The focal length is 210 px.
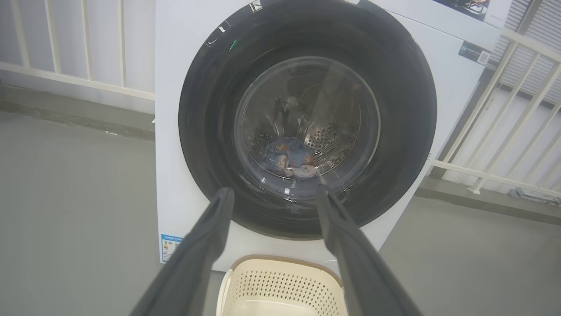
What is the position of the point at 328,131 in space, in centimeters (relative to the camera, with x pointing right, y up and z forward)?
(11.0, 8.8, 49.2)

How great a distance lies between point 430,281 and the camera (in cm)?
79.0

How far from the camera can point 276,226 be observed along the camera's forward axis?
0.494 m

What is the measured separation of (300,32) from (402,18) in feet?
0.579

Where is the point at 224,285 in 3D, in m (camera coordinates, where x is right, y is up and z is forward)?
(-0.116, -0.240, 0.442)

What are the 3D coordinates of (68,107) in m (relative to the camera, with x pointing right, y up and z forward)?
(-1.239, 0.363, 1.198)

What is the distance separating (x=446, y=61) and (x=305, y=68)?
0.256 m

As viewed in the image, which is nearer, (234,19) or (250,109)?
(234,19)

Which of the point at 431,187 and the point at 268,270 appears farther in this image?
the point at 431,187

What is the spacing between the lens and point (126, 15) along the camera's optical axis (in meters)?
1.003

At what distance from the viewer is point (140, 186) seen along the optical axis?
0.881 meters

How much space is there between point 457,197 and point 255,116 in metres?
1.532

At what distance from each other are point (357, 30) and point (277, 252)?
521 millimetres

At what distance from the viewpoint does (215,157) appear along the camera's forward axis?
423 millimetres

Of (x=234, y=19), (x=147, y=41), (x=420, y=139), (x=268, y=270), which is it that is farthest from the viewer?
(x=147, y=41)

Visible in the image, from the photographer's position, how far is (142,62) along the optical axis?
1.115 m

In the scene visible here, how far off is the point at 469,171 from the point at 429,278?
97.3 cm

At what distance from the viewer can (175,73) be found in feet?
1.217

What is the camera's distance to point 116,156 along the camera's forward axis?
103.2 cm

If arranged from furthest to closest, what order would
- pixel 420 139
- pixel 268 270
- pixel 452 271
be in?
1. pixel 452 271
2. pixel 268 270
3. pixel 420 139

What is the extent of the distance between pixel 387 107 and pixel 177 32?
39.0cm

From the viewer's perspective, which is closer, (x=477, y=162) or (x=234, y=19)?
(x=234, y=19)

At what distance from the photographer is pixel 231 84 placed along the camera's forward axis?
14.80 inches
